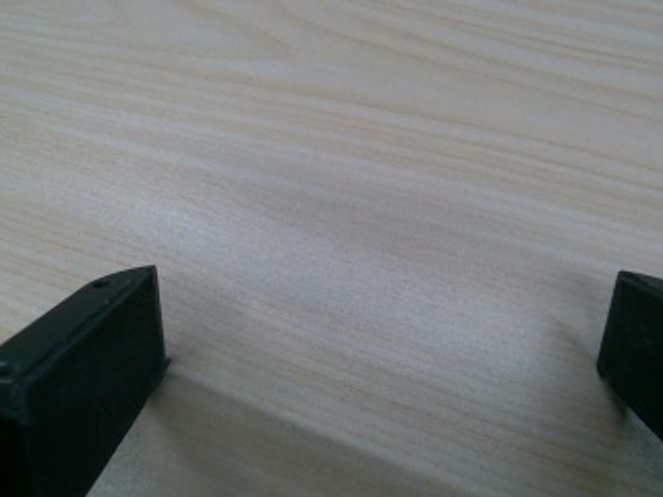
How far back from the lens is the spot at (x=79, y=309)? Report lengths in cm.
6.5 centimetres
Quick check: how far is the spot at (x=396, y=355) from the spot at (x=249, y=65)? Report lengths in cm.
9.8 centimetres
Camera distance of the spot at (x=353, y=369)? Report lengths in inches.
3.9 inches
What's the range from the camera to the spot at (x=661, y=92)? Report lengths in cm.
13.4 centimetres
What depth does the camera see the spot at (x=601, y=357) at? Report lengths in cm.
9.7 centimetres
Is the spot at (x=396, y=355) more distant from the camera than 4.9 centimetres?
yes
